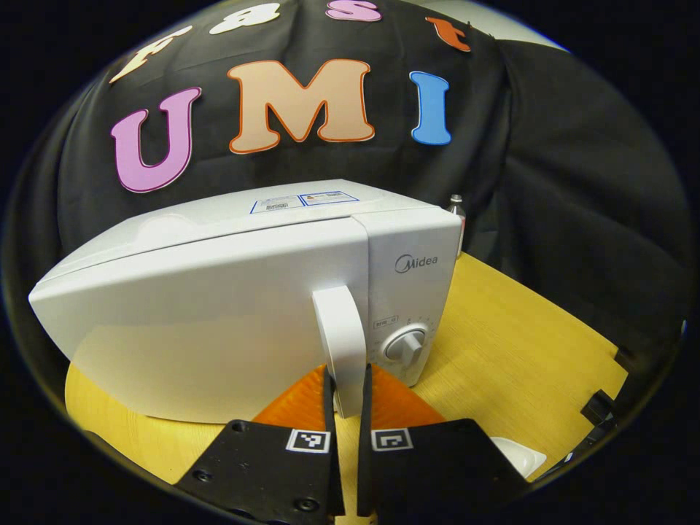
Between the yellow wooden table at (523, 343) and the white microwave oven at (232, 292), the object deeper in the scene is the yellow wooden table.
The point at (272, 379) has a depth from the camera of 16.1 centimetres.
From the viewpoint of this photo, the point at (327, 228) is 12.7 centimetres away.
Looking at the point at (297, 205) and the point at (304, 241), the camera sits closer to the point at (304, 241).
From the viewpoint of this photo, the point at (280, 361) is 15.2 centimetres away.
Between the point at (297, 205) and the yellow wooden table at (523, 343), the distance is 43.1 centimetres.
